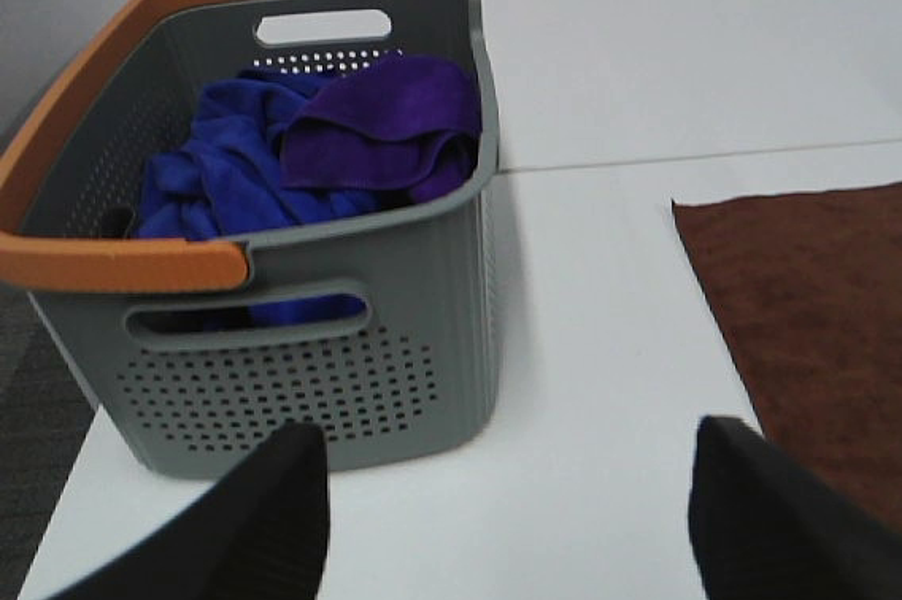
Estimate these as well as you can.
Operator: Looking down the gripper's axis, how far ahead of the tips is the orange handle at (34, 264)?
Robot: about 24.8 cm
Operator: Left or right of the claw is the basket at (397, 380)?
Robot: left
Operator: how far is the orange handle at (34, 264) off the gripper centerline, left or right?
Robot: 21.6 cm to the left
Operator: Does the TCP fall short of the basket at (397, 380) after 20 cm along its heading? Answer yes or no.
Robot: yes
